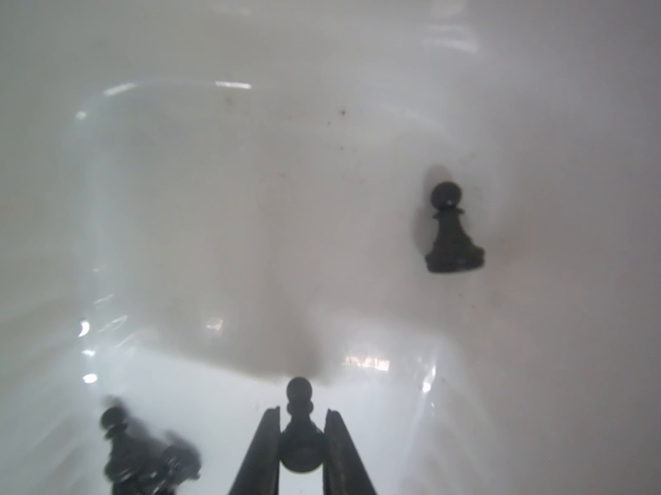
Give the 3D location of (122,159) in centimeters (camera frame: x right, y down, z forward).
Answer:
(-6.6, -2.6, 8.1)

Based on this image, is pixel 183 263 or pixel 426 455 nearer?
pixel 183 263

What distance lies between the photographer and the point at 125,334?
96 millimetres

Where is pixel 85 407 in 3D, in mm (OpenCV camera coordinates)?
(-99, 60, 96)

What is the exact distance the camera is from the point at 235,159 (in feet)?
0.278

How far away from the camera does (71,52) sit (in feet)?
0.243

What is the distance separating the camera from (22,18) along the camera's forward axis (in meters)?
0.071

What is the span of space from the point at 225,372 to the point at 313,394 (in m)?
0.037

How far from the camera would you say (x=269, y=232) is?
0.092m

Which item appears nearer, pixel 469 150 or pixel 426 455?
pixel 469 150

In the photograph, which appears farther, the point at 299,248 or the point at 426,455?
the point at 426,455

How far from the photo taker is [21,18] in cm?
7.1

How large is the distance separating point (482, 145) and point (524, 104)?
0.56 inches

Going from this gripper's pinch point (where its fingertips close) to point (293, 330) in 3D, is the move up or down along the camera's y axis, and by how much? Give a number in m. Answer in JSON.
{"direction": "up", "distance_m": 0.027}

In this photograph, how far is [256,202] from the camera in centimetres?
8.9

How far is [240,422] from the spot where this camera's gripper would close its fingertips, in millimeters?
35

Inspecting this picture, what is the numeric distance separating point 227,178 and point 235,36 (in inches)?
1.42

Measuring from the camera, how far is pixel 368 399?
11.4 cm

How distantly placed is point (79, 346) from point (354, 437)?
0.382 ft

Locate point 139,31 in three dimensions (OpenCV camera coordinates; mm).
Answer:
(-54, -57, 75)

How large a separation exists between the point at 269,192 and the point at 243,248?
2.0cm

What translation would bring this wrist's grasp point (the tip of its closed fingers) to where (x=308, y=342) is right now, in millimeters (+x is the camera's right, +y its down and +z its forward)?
(4, -22, 13)

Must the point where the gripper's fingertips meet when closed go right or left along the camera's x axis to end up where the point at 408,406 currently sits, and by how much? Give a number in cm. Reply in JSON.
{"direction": "right", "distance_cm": 4.4}

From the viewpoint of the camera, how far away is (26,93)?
0.075 m

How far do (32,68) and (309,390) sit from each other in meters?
0.128
